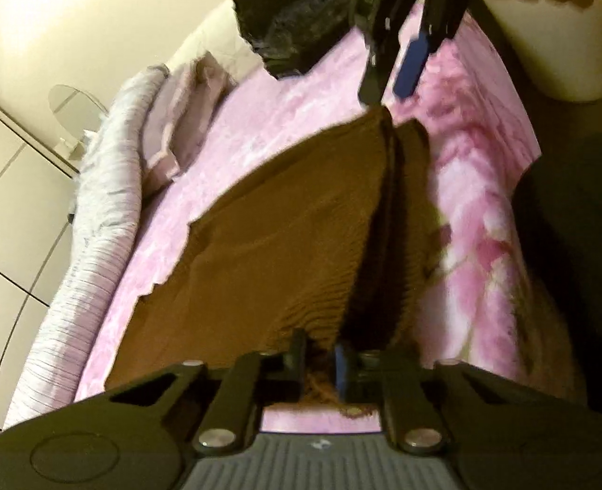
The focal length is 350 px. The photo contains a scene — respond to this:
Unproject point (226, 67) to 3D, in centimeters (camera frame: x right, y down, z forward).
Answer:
(-25.4, -59.4, 105.1)

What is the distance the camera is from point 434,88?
26.6 cm

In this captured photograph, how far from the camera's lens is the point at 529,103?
0.795 m

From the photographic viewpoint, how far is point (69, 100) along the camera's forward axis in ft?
4.729

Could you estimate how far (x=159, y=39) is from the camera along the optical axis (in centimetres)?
119.6

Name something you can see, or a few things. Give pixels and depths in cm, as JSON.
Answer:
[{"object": "brown knit garment", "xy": [276, 233], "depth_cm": 27.4}]

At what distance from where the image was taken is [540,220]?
7.76 inches

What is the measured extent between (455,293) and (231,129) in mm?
752

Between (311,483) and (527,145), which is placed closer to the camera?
(311,483)

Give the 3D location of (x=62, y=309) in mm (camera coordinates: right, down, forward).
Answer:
(-560, 146, 674)

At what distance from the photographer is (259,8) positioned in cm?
57.1

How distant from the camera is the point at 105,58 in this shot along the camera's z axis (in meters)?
1.263

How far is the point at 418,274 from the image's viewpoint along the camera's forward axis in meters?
0.167

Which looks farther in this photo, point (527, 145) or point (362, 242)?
point (527, 145)

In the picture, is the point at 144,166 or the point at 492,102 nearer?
the point at 492,102

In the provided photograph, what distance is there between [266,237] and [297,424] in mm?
155

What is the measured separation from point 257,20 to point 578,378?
2.400 feet

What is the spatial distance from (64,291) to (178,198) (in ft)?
1.280
